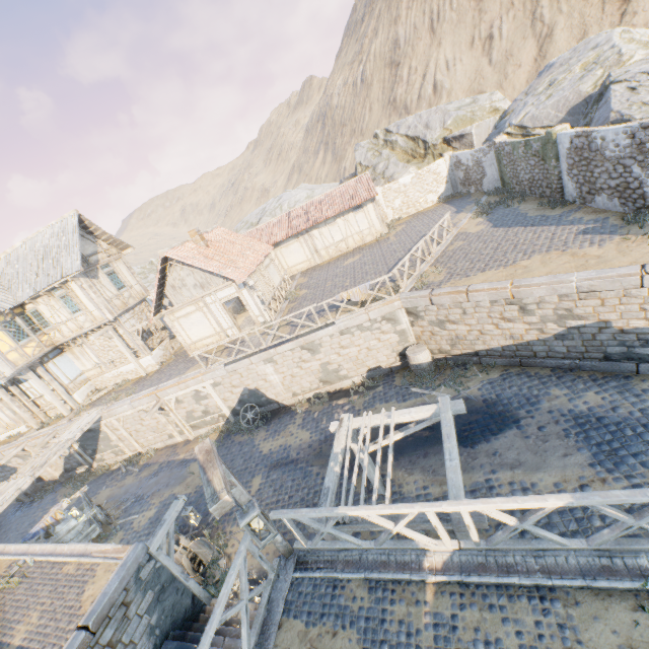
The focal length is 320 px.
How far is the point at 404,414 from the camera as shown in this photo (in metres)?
8.45

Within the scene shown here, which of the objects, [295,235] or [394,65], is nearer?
[295,235]

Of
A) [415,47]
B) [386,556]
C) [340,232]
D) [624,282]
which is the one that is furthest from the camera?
[415,47]

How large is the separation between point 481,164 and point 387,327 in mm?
15634

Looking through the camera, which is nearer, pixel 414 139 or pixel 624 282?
pixel 624 282

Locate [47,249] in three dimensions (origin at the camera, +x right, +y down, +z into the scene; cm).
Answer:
(-1577, -424, 1845)

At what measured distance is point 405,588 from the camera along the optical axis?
4941 mm

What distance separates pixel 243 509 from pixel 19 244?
942 inches

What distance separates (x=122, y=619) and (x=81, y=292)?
1649 cm

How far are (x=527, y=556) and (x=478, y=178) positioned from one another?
24497 millimetres

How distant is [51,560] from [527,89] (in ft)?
116

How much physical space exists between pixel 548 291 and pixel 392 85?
56551 mm

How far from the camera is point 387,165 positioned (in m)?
29.6

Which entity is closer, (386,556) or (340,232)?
(386,556)

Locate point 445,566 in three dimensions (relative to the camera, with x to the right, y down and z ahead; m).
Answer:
(1.84, 3.68, 4.94)

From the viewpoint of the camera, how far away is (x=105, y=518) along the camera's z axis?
14.6 metres

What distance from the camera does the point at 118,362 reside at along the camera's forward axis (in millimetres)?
20984

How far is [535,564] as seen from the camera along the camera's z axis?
14.7ft

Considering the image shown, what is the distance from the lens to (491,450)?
32.3 feet

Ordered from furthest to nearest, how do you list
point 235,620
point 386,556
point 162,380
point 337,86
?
1. point 337,86
2. point 162,380
3. point 235,620
4. point 386,556

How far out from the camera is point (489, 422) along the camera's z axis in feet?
35.2

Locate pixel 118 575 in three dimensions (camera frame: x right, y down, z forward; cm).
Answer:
(-484, 589, 762)

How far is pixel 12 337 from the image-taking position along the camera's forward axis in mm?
17953
